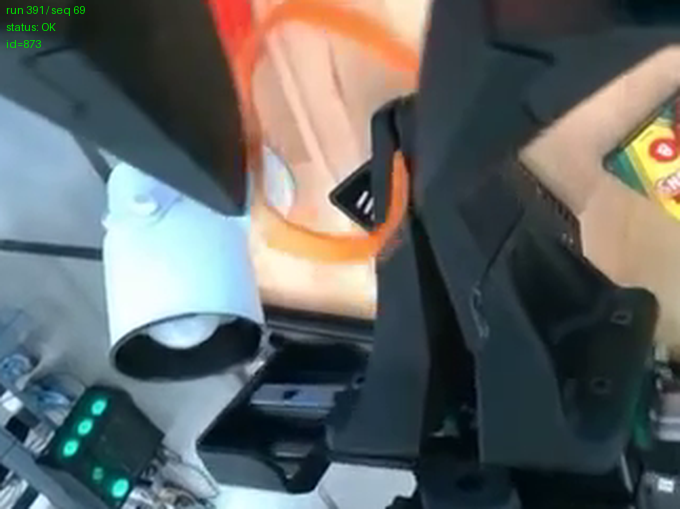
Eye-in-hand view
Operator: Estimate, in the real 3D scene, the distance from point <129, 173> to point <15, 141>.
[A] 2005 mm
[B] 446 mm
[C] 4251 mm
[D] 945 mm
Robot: A
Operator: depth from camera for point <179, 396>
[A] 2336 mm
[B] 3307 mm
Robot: B
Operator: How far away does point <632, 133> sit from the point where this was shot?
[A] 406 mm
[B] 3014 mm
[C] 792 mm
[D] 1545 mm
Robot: A
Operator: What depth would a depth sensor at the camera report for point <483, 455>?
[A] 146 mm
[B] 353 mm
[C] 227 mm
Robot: A
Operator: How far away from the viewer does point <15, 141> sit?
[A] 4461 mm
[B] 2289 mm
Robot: B
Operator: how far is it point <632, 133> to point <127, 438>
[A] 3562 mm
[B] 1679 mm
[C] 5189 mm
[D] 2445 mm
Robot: A
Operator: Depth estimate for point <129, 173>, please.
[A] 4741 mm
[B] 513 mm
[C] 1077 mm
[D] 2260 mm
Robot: B
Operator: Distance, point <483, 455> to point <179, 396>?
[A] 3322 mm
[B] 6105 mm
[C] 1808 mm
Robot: A
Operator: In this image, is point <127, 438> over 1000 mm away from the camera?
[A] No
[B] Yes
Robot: B
